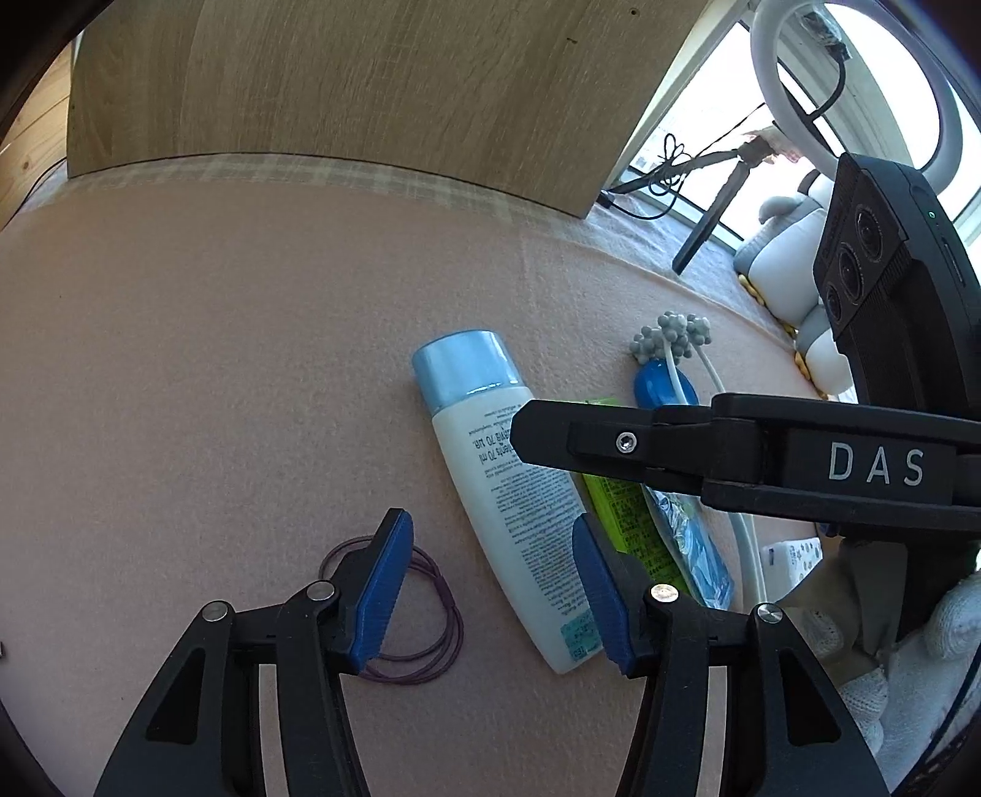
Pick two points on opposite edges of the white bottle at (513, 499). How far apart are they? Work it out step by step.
Physical size ~ 4.0 cm
Edges: (469, 519), (570, 475)
Size in pixels = sqrt((570 - 469)**2 + (519 - 475)**2) = 110 px
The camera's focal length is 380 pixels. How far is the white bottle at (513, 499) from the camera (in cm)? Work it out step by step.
Depth = focal length * physical size / size in pixels = 380 * 4.0 / 110 = 13.8 cm
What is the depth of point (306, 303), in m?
0.156
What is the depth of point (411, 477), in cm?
13.9
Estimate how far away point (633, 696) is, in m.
0.125
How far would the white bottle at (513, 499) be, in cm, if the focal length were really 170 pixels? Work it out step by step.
Depth = focal length * physical size / size in pixels = 170 * 4.0 / 110 = 6.2 cm
